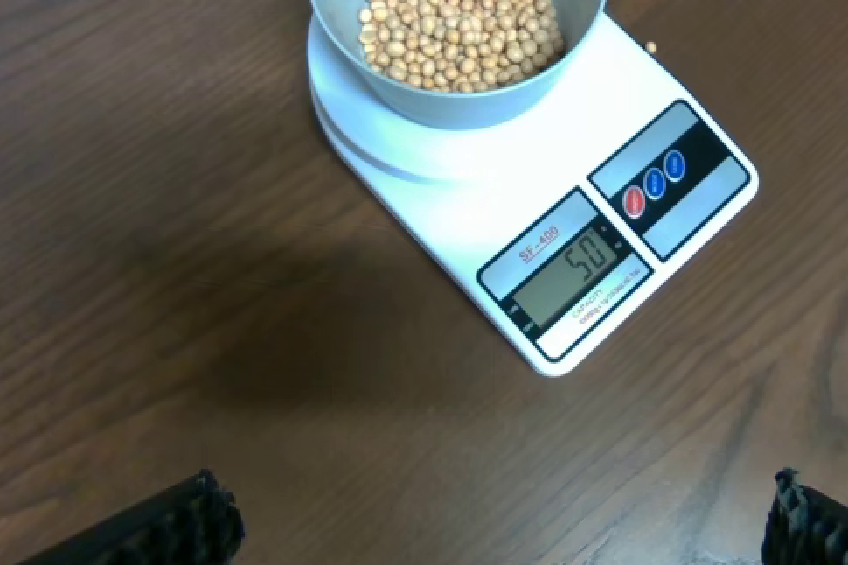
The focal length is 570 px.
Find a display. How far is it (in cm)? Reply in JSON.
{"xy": [581, 263], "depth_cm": 26.8}
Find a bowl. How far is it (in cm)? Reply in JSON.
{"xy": [450, 111], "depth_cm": 22.8}
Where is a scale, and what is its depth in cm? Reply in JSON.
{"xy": [562, 203], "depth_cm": 27.0}
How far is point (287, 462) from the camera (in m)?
0.259
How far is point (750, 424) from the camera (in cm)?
27.3
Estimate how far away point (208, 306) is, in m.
0.273
